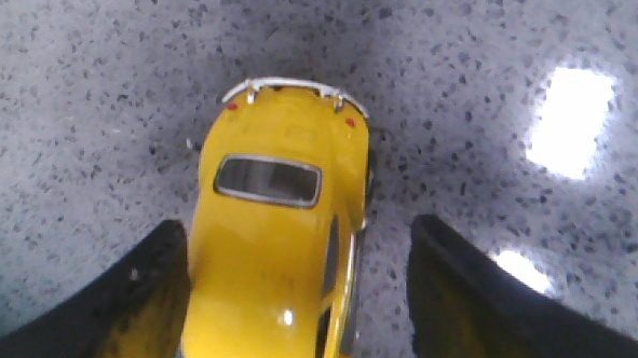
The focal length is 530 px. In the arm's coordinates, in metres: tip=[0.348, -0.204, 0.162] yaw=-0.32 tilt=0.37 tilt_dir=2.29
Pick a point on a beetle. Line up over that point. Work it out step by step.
Beetle: at (276, 261)
Going straight down, the gripper lands at: (295, 275)
Error right in the image ~ -0.004 m
Error up in the image ~ 0.003 m
Image right, in the arm's axes = (cos(yaw), sin(yaw)) = (cos(-0.32), sin(-0.32)) = (0.949, -0.315)
Image up, in the arm's axes = (-sin(yaw), cos(yaw)) = (0.315, 0.949)
Move = error right * image right + error up * image up = -0.004 * (0.949, -0.315) + 0.003 * (0.315, 0.949) = (-0.003, 0.004) m
Target = tip + move = (0.348, -0.204) + (-0.003, 0.004) = (0.345, -0.200) m
Distance to move = sqrt((-0.003)**2 + 0.004**2) = 0.005 m
Lined up already (within 0.02 m)? 0.005 < 0.02, so yes
